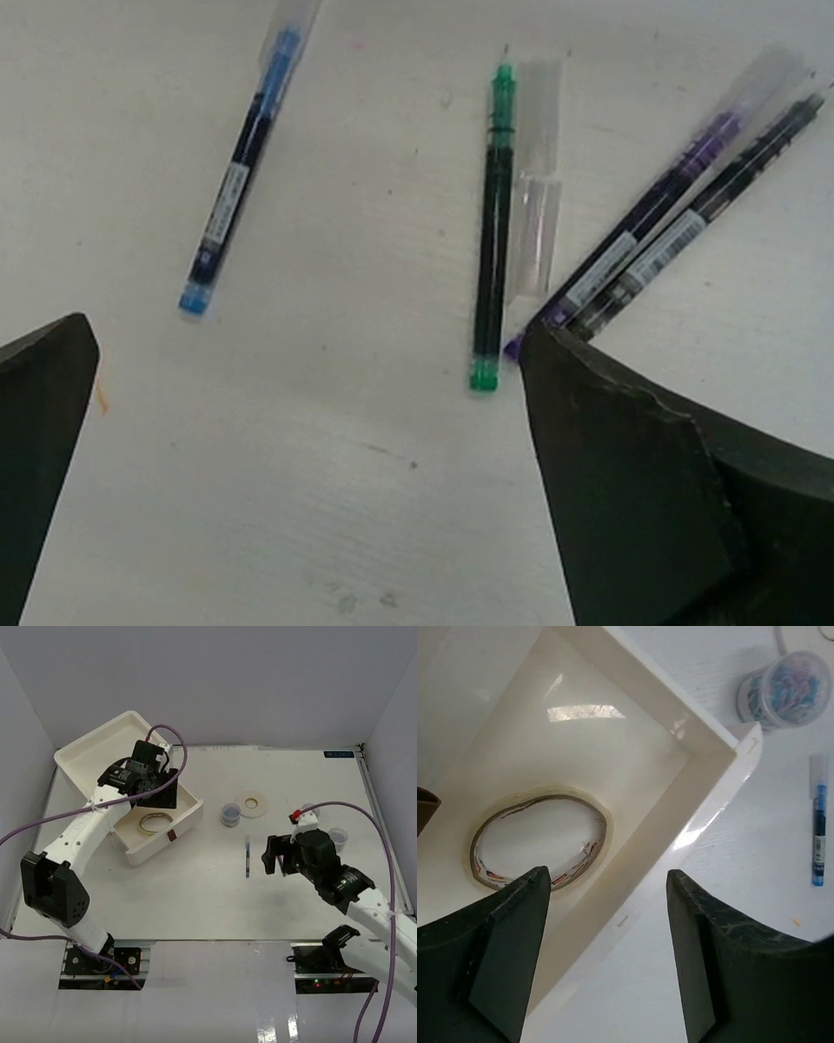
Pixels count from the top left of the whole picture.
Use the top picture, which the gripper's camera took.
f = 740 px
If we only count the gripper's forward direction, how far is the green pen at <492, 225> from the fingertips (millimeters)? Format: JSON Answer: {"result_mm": 92}
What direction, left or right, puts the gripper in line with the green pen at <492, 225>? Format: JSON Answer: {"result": "right"}
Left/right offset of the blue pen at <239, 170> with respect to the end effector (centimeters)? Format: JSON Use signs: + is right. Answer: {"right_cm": -3.1}
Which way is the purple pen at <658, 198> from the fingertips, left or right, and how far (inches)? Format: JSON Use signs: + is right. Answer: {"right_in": 4.5}
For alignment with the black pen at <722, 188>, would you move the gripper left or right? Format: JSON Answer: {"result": "right"}
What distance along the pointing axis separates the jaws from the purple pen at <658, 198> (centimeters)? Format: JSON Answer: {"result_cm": 9.3}
